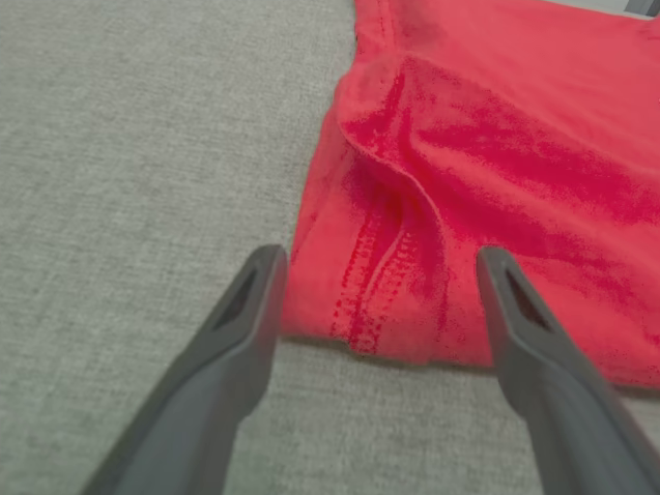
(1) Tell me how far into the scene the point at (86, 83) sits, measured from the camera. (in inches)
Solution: I'd estimate 7.3 in.
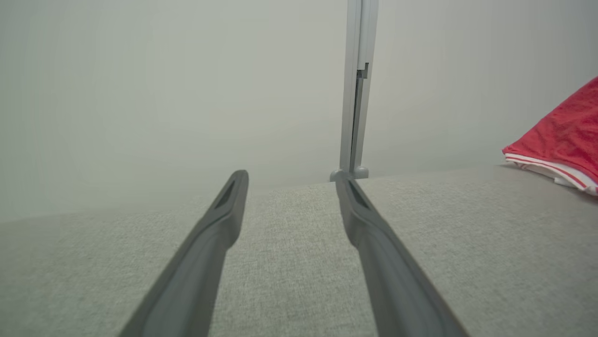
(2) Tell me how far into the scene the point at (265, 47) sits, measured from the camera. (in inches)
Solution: I'd estimate 18.6 in.
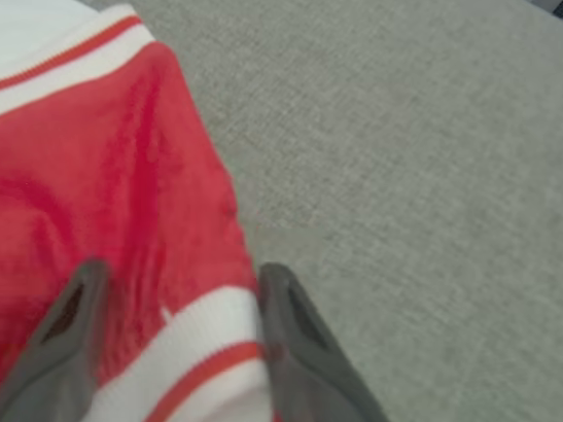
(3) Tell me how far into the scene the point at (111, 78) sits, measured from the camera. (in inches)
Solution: I'd estimate 4.7 in.
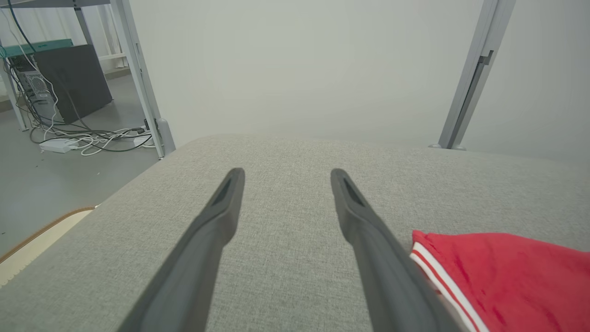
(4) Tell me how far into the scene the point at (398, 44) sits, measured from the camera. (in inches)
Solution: I'd estimate 22.5 in.
